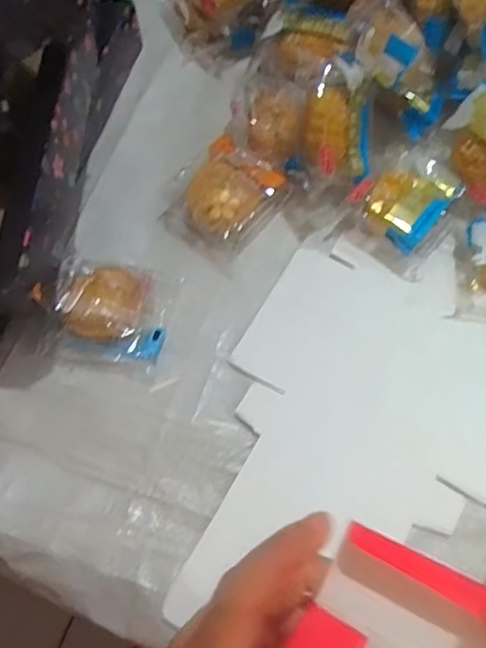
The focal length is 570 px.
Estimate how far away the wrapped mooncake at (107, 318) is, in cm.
48.3
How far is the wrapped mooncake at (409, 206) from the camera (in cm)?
51.1
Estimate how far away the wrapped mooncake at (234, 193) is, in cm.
52.4
